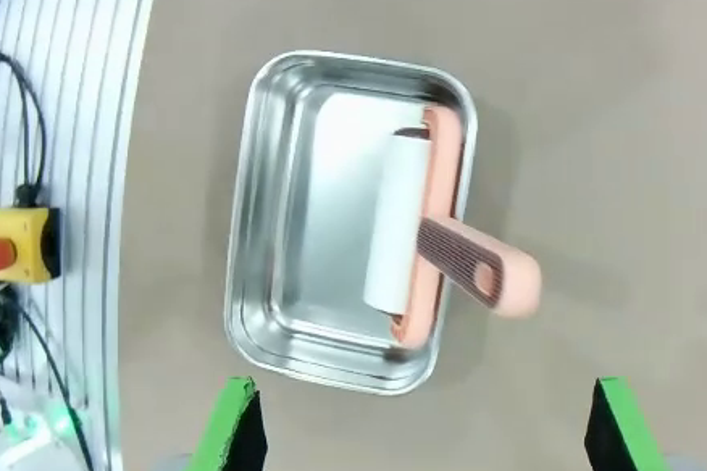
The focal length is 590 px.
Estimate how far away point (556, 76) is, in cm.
34.7
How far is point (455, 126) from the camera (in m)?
0.304
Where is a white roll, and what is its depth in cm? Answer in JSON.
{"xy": [402, 184], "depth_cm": 32.0}
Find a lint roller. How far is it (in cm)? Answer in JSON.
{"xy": [422, 242], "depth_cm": 29.5}
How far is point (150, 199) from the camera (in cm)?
38.2
